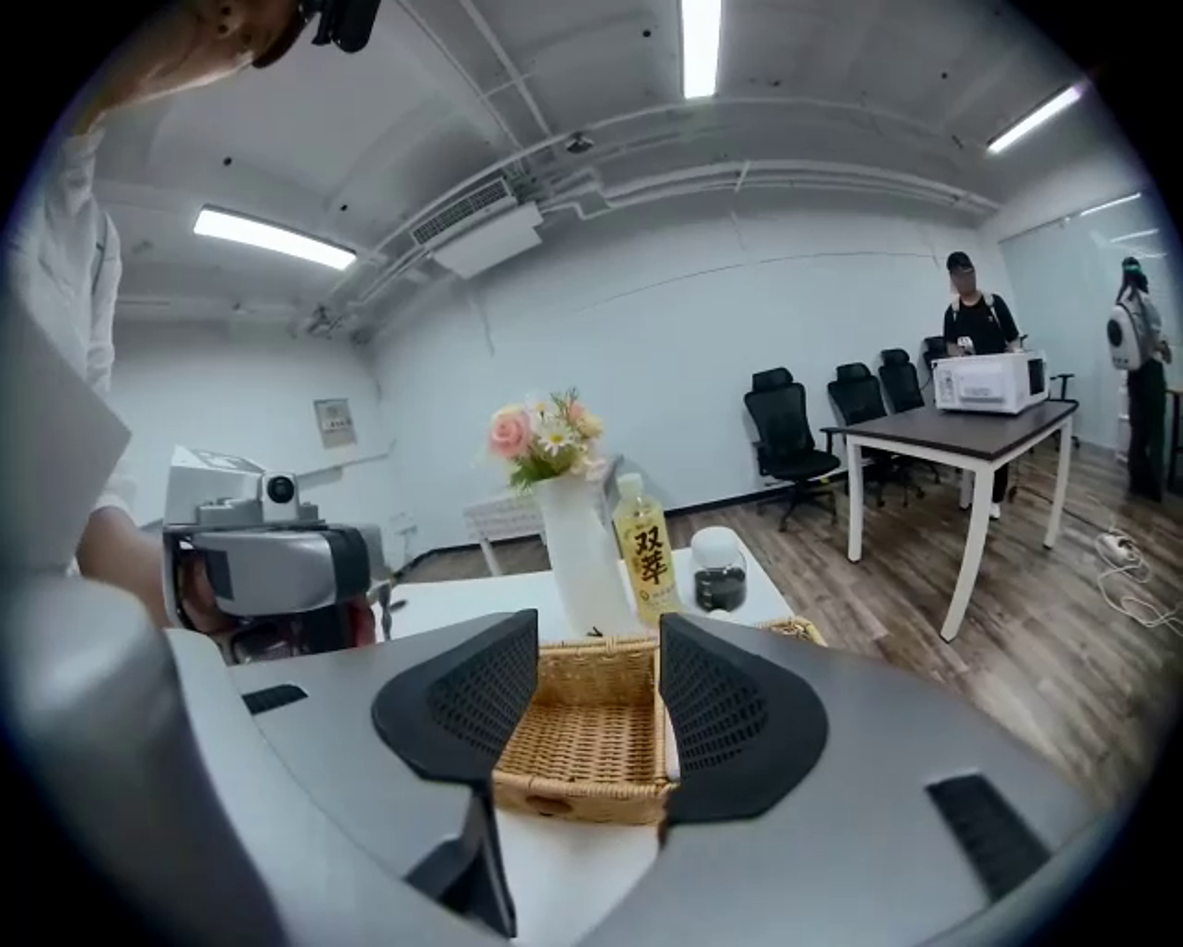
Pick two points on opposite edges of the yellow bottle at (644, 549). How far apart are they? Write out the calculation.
Real size ≈ 5.5 cm
Opposite edges: (623, 555), (668, 544)
Apparent size = √((668 − 623)² + (555 − 544)²) = 46 px
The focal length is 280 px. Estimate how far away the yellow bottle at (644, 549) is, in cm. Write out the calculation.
Depth = focal length × real size ÷ apparent size = 280 × 5.5 ÷ 46 = 33.5 cm
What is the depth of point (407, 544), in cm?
287.5
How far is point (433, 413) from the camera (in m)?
2.673
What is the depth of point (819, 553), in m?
1.312
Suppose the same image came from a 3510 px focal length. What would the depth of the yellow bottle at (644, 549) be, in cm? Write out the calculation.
Depth = focal length × real size ÷ apparent size = 3510 × 5.5 ÷ 46 = 419.7 cm
